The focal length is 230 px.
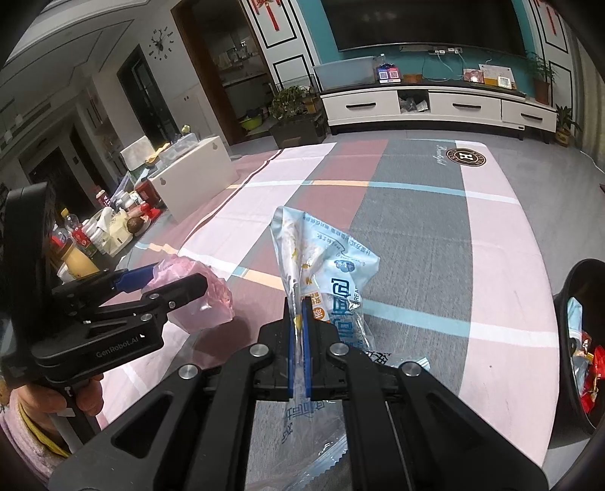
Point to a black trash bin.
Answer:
(582, 340)

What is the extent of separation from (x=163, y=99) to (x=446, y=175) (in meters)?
3.555

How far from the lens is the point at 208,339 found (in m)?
0.224

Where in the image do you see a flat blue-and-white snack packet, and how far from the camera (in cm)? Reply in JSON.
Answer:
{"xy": [329, 271], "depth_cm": 12.6}

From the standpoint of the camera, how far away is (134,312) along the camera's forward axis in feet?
0.343

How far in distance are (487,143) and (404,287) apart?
1.633 metres

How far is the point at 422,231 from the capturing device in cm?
24.2

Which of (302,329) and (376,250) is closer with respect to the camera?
(302,329)

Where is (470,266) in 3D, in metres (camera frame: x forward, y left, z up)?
(0.189, -0.173, -0.022)

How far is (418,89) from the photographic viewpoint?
1219 millimetres

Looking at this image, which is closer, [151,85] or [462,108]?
[462,108]

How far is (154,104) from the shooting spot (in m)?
2.796

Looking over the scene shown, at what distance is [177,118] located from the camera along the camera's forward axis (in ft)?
8.402

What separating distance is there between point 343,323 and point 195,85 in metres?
3.076

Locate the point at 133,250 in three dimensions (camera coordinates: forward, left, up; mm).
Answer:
(446, 392, -15)

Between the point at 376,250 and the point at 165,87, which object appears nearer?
the point at 376,250

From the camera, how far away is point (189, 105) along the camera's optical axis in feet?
7.732

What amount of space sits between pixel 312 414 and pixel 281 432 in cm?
9.5

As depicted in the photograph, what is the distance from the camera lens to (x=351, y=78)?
141.8 centimetres
